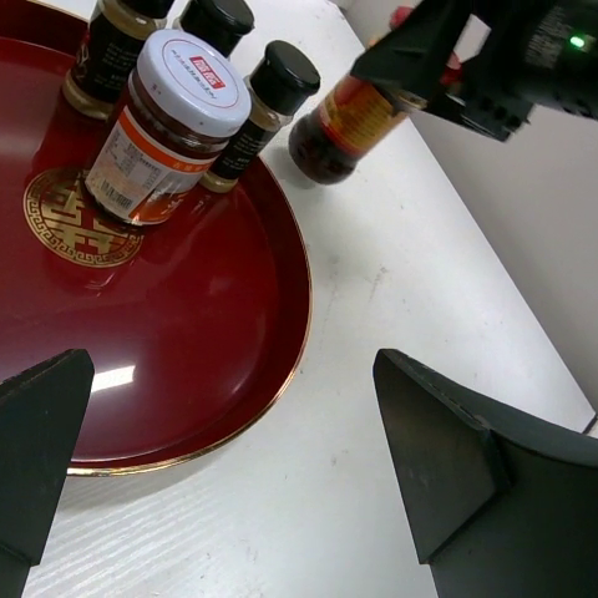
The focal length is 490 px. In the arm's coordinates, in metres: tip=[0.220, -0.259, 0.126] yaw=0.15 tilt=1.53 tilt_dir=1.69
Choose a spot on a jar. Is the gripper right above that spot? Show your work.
Jar: pixel (344, 123)
Going straight down, the gripper lands at: (100, 459)
Error right in the picture: about 0.115 m
Error up in the picture: about 0.259 m
Picture right, in the arm's axes = (cos(yaw), sin(yaw)) = (cos(0.15), sin(0.15)) = (0.989, 0.149)
Picture up, in the arm's axes = (-sin(yaw), cos(yaw)) = (-0.149, 0.989)
Move = error right * picture right + error up * picture up = 0.115 * (0.989, 0.149) + 0.259 * (-0.149, 0.989) = (0.075, 0.273) m
Target = tip + move = (0.220, -0.259) + (0.075, 0.273) = (0.295, 0.014) m
Length of the move = sqrt(0.075^2 + 0.273^2) = 0.283 m
Lined up (within 0.02 m)? 0.283 >= 0.02, so no
